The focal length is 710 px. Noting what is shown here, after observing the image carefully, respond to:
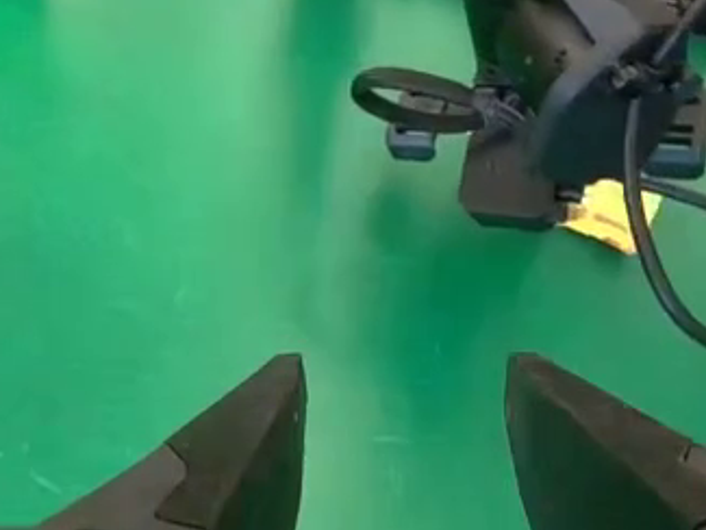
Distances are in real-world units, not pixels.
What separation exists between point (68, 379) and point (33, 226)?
102mm

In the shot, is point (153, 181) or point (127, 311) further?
point (153, 181)

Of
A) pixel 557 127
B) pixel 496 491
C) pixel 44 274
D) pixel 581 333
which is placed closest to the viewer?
pixel 557 127

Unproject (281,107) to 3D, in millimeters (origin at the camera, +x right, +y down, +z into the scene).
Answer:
(-51, -111, 497)

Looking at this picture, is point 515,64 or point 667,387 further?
point 667,387

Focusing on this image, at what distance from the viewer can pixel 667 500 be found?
6.3cm

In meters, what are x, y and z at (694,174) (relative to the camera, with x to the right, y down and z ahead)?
(0.176, -0.047, 0.363)

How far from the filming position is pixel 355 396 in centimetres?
37.5

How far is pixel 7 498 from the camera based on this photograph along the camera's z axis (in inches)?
12.47

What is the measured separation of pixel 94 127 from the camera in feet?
1.50

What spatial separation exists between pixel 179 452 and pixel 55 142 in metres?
0.42

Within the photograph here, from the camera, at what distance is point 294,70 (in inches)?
20.57

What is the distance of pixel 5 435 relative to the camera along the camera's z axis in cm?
33.3

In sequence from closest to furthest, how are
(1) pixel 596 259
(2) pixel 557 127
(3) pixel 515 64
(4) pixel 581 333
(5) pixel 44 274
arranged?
(2) pixel 557 127 < (3) pixel 515 64 < (5) pixel 44 274 < (4) pixel 581 333 < (1) pixel 596 259

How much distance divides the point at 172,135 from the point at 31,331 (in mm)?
162

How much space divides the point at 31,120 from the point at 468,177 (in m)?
0.28

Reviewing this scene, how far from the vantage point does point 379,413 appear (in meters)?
0.37

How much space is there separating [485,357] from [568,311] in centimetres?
6.8

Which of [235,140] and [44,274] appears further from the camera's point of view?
[235,140]

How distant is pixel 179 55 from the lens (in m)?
0.51

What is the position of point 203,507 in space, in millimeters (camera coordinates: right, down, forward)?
(-13, 21, 61)

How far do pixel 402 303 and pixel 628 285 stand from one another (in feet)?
0.50

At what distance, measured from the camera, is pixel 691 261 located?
47.5 cm
